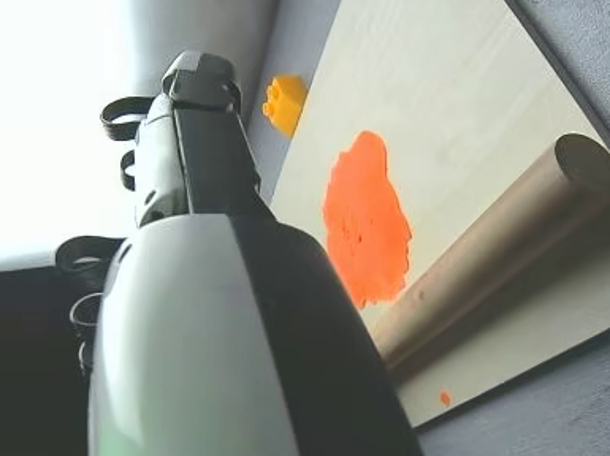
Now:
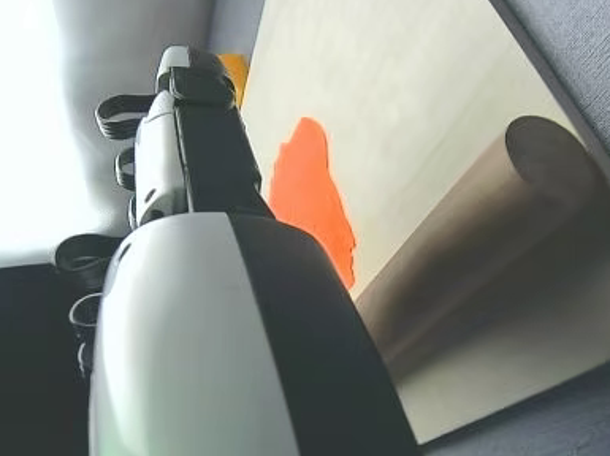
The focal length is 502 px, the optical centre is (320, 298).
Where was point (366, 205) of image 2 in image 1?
[423, 203]
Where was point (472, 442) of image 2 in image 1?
[514, 397]
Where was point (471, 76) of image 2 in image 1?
[521, 101]
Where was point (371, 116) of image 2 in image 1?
[430, 130]
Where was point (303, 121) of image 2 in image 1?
[363, 133]
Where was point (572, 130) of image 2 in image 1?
[603, 144]
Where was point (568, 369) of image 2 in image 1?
[598, 326]
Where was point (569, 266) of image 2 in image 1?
[600, 246]
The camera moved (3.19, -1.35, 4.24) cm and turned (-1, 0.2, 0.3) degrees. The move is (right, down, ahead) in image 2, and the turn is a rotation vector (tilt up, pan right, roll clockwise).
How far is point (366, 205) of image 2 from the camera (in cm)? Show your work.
In image 1: (423, 203)
Lens distortion: small
Without the rotation = (423, 203) rotated by (1, -0.2, -0.3) degrees = (421, 193)
Shift in x = 421 − 366 = 55 px
Pixels from centre = 421 − 320 = 101 px
Depth = (focal length × move right − pixels from centre × move ahead) / shift = (502 × 3.19 − 101 × 4.24) / 55 = (1601.38 − 428.24) / 55 = 1173.14 / 55 = 21.3 cm
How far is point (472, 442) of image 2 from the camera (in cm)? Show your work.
In image 1: (514, 397)
Lens distortion: small
Without the rotation = (514, 397) rotated by (1, -0.2, -0.3) degrees = (512, 387)
Shift in y = 387 − 442 = -55 px
Pixels from centre = 387 − 298 = 89 px
Depth = (focal length × move down − pixels from centre × move ahead) / shift = (502 × (-1.35) − 89 × 4.24) / (-55) = (-677.7 − 377.36) / (-55) = -1055.06 / (-55) = 19.2 cm
